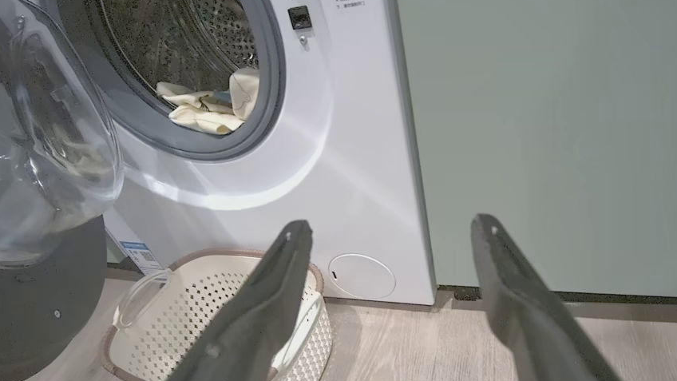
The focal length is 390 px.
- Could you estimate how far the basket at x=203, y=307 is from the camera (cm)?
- Close to 71.5 cm.
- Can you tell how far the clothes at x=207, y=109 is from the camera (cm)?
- Depth: 64.2 cm.
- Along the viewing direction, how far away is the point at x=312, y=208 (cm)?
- The depth is 56.2 cm.
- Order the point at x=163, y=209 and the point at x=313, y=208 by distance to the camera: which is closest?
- The point at x=313, y=208 is nearer the lens.
